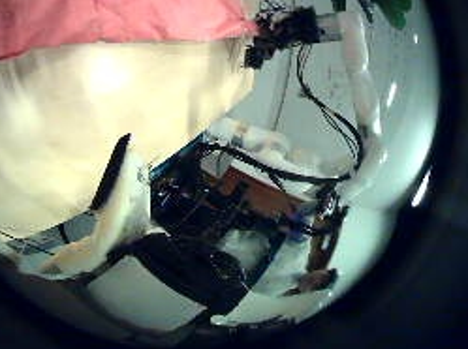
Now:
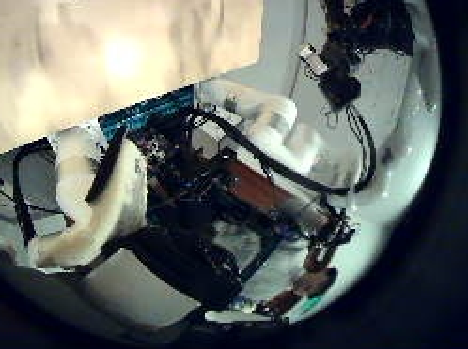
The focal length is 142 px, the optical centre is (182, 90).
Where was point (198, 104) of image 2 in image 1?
[206, 139]
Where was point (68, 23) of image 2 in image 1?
[104, 117]
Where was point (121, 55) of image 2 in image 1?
[152, 129]
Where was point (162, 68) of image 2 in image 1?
[182, 127]
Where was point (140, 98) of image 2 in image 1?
[166, 155]
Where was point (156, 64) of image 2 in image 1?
[178, 126]
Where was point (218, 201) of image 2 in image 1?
[227, 213]
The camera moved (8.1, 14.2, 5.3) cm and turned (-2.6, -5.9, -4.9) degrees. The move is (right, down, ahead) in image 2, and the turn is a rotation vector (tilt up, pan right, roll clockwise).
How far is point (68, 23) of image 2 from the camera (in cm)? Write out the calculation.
Same point in image 1: (104, 117)
Lens distortion: too large to triangulate
Depth ≈ 18.8 cm
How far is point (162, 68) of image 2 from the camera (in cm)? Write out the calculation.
Same point in image 1: (182, 127)
Lens distortion: small
Without the rotation = (182, 127) rotated by (2.6, 5.9, 4.9) degrees = (194, 121)
Disparity in y = 121 - 68 = 53 px
Pixels from centre = 121 - 90 = 31 px
Depth = (focal length · move down - pixels from centre · move ahead) / disparity = (142 · 14.2 - 31 · 5.3) / 53 = (2016.4 - 164.3) / 53 = 1852.1 / 53 = 34.9 cm
